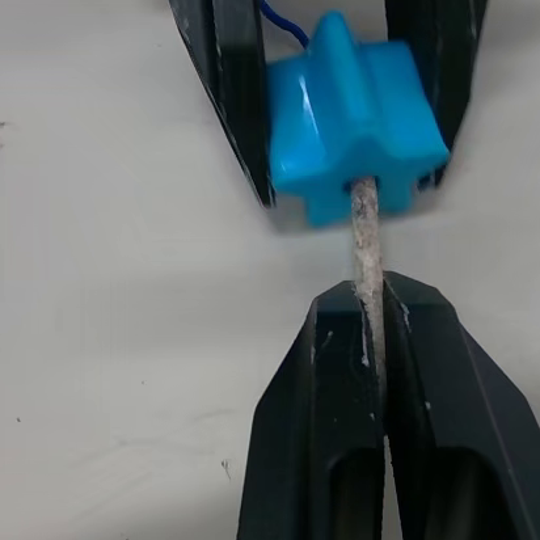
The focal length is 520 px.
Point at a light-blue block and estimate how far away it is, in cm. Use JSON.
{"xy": [350, 109], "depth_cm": 9.6}
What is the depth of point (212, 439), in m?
0.098
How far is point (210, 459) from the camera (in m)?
0.097
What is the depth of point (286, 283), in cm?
11.4
